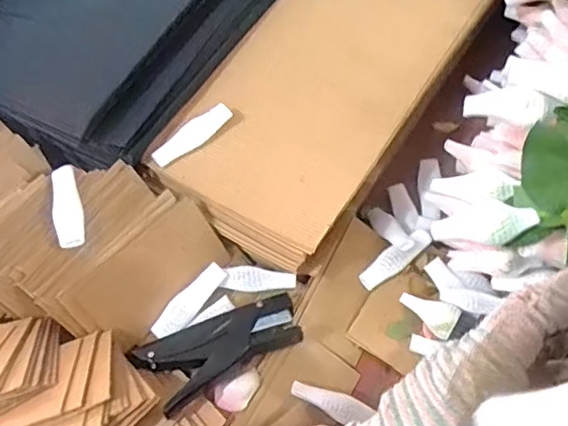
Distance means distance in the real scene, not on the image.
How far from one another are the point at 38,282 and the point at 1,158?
13.7cm

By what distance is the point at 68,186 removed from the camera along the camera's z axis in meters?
0.55

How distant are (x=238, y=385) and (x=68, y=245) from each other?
0.20 m

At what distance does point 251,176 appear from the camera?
0.59 metres

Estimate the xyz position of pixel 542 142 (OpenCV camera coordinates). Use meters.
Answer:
(0.205, -0.056, 0.452)

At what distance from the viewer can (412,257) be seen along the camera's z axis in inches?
23.95

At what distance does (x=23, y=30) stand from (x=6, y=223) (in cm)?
23.7

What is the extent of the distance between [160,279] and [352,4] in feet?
1.28

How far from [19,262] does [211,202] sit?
0.609ft

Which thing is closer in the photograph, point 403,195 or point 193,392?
point 193,392

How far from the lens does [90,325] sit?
532mm

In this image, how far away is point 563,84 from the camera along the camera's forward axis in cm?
45.6

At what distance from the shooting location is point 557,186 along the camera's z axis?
451 mm

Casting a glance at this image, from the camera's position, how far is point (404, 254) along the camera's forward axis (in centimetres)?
59.3

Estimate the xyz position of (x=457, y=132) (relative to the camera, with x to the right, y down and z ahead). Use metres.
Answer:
(0.220, -0.102, 0.724)

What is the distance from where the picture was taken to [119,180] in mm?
557

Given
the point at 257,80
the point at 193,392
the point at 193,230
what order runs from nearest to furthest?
the point at 193,392
the point at 193,230
the point at 257,80

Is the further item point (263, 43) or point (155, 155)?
point (263, 43)

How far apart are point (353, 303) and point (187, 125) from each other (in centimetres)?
25.2

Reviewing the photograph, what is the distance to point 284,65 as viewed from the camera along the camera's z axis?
0.63 meters

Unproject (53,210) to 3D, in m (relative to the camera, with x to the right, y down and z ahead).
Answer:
(-0.214, -0.002, 0.527)

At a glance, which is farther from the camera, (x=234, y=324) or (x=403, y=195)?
(x=403, y=195)

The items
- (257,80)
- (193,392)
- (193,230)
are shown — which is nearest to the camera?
(193,392)
